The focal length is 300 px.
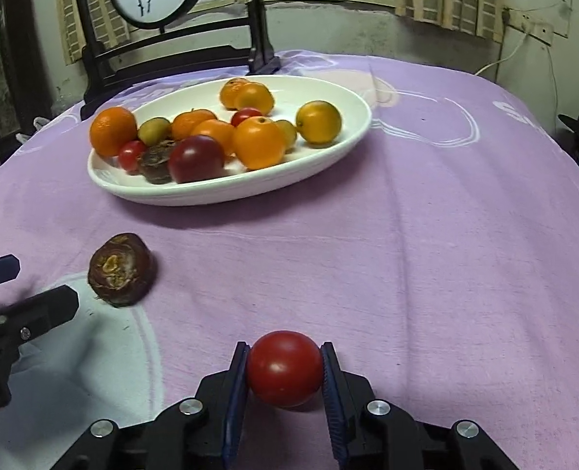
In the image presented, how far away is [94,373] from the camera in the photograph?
0.119 metres

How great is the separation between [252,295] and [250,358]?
0.050m

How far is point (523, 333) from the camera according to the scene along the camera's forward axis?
116mm

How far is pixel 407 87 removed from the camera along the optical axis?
354 mm

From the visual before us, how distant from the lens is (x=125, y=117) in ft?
0.713

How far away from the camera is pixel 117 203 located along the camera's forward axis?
217mm

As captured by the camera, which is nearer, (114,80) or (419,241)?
(419,241)

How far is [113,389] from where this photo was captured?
11.3cm

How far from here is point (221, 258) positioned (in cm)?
16.9

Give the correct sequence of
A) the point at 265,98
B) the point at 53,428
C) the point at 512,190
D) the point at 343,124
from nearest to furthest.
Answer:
the point at 53,428 → the point at 512,190 → the point at 343,124 → the point at 265,98

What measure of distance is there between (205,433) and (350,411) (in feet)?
0.132

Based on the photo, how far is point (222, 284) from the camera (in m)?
0.155

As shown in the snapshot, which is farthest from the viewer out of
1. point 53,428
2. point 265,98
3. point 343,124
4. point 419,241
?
point 265,98

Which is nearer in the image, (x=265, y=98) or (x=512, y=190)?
(x=512, y=190)

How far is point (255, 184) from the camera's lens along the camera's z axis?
0.554 feet

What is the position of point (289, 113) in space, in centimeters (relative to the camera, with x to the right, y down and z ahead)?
(0.0, -12.7, 29.5)

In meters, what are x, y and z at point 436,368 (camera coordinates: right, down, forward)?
(0.067, 0.058, 0.113)

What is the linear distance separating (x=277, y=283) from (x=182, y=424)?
0.097 m

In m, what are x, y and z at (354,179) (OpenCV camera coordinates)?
(0.047, -0.041, 0.214)

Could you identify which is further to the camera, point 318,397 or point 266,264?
point 266,264

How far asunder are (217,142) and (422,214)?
143 millimetres

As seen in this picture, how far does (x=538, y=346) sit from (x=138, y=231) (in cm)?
25.7
